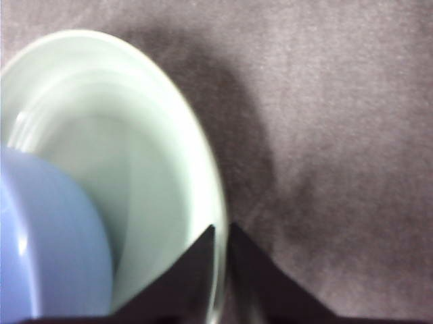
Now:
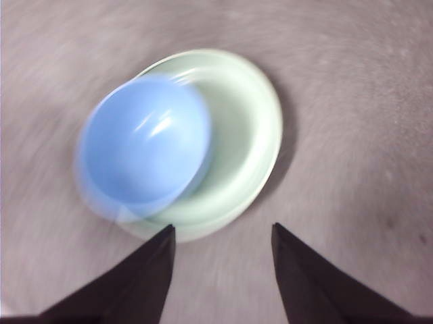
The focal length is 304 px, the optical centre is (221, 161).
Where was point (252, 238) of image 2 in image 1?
out of view
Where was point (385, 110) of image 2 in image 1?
out of view
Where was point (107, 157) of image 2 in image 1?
out of view
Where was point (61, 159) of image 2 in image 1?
out of view
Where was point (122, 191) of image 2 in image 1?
out of view
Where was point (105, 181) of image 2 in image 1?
out of view
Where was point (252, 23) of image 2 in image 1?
out of view
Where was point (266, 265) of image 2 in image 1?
out of view
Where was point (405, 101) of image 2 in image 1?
out of view
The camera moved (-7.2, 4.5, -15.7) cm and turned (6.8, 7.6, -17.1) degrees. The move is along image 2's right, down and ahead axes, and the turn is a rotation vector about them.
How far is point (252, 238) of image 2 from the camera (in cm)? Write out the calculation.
Same point in image 1: out of view, so can't triangulate
Estimated depth ≈ 27.8 cm
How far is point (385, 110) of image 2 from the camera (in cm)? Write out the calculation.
Same point in image 1: out of view, so can't triangulate
Estimated depth ≈ 27.5 cm
